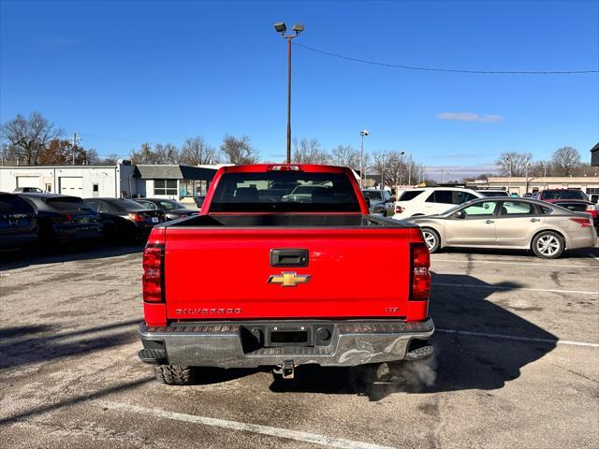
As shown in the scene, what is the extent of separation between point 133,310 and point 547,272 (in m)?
7.99

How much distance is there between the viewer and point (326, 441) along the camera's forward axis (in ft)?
9.88

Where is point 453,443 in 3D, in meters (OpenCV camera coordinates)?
(1.03, 1.47, 2.99)

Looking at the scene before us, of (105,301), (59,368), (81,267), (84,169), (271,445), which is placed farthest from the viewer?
(84,169)

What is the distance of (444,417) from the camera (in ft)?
10.9

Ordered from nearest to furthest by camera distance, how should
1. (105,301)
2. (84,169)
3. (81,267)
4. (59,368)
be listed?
(59,368)
(105,301)
(81,267)
(84,169)

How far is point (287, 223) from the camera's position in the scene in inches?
190

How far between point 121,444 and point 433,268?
7838 mm

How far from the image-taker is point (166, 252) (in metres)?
2.98

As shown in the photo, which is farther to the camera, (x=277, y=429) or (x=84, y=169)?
(x=84, y=169)

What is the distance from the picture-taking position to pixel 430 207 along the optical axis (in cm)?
1611

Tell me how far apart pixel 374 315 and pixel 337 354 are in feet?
1.26

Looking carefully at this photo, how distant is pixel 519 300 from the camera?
6855 millimetres

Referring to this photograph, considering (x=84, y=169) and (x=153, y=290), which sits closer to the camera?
(x=153, y=290)

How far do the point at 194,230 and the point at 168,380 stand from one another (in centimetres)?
151

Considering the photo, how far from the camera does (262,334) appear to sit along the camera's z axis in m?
3.07

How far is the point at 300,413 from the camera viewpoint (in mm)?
3375

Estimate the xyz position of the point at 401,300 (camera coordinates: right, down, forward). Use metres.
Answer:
(0.72, 0.53, 3.12)

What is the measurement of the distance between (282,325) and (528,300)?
17.3 ft

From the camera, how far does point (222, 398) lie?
3.60 m

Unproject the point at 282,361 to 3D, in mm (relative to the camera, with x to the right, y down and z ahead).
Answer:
(-116, 916, 2984)

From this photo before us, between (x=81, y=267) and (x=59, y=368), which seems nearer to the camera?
(x=59, y=368)

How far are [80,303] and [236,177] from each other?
3.48 meters
